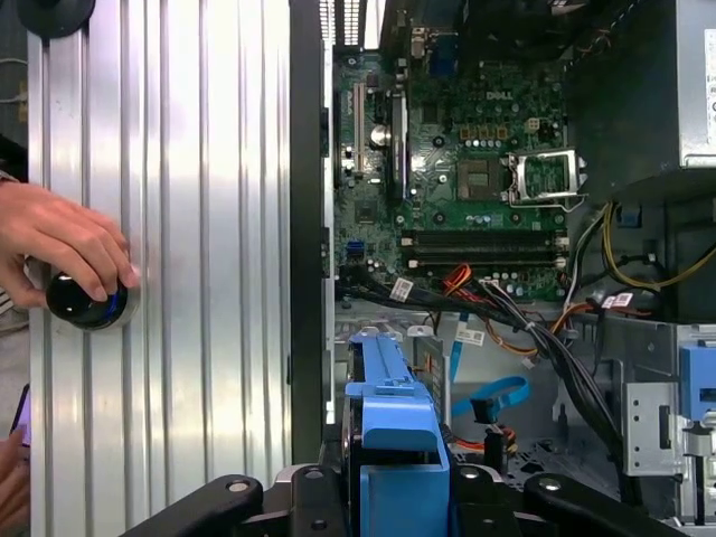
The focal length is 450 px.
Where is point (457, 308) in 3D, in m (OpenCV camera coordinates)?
(0.083, 0.029, 0.365)

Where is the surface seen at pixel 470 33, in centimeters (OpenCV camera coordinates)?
(9.6, -20.0, 36.7)

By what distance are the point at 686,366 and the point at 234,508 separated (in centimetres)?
30.0

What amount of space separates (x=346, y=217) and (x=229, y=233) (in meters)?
0.119

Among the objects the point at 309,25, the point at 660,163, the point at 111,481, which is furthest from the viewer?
the point at 111,481

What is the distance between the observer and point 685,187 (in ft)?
1.186

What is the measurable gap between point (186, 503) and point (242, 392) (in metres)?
0.361

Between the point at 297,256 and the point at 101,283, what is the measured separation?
9.04 inches

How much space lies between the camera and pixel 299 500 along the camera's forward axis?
9.8 centimetres

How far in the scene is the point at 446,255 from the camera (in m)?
0.419

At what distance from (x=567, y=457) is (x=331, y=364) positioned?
286mm

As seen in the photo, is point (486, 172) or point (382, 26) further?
point (486, 172)

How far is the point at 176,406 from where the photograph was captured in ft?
1.454

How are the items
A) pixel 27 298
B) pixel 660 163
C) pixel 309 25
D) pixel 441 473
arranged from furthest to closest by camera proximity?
pixel 27 298 > pixel 660 163 > pixel 309 25 > pixel 441 473

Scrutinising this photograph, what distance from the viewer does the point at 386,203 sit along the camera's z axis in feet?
1.413

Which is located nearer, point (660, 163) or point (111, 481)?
point (660, 163)

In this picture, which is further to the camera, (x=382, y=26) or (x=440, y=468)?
(x=382, y=26)

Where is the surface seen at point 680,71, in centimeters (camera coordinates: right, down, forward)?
(22.1, -13.8, 29.9)

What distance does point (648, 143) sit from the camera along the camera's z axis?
326mm

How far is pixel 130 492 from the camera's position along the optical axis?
1.447 ft

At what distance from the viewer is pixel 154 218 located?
44.3cm

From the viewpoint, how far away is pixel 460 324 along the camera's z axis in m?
0.387

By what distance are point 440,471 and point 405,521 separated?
1.4 cm
